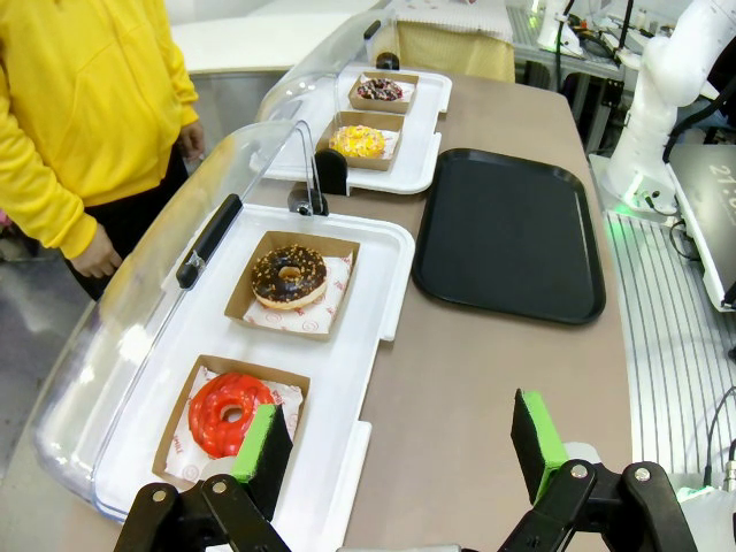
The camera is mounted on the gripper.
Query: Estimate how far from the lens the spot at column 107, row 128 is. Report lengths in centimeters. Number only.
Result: 54.0
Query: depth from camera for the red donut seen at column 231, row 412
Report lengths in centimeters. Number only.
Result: 39.9
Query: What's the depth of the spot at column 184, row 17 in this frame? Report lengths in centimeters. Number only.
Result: 151.8
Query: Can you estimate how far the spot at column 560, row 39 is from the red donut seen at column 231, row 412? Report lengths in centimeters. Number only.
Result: 211.8
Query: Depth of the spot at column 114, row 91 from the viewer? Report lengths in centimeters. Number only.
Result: 51.7
